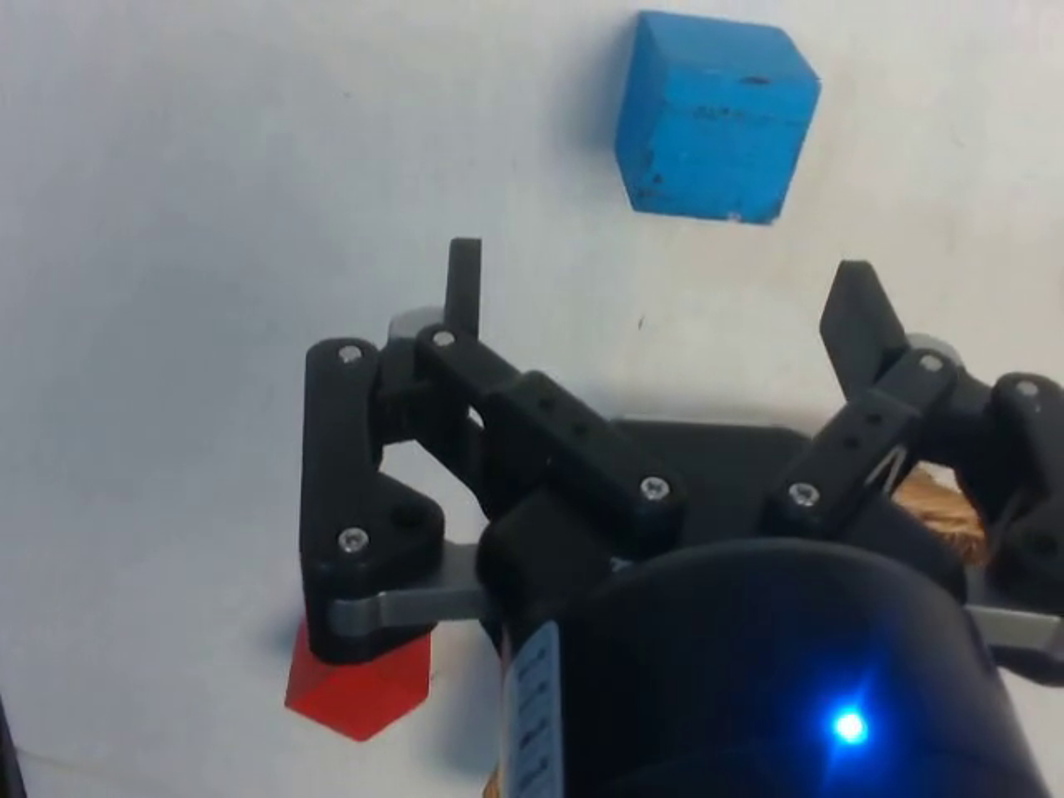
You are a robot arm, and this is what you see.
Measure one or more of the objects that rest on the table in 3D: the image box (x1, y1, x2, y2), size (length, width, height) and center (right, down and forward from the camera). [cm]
- blue cube: [615, 12, 820, 223]; [5.2, 5.1, 5.0]; [5.8, -9.6, 34.3] cm

